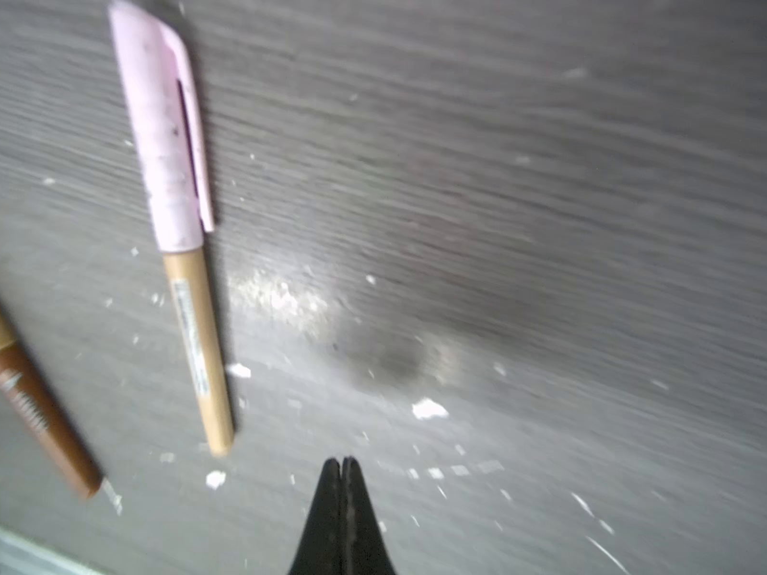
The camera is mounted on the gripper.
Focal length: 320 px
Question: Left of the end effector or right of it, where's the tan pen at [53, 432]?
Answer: Left!

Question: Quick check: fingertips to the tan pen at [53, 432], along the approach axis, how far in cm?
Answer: It's 4.3 centimetres.

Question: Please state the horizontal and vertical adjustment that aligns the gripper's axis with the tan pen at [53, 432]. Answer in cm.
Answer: Shift 13.8 centimetres to the left and 3.5 centimetres down.

